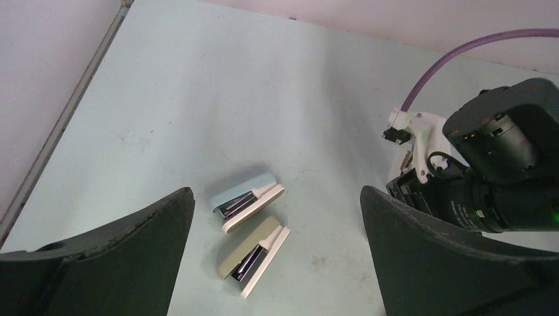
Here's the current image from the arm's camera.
How far forward of the tool tip is the stapler @ (245, 264), along the tool axis? A rough figure will do. 4 cm
Checking alignment with the stapler @ (245, 264): does the arm go left or right? left
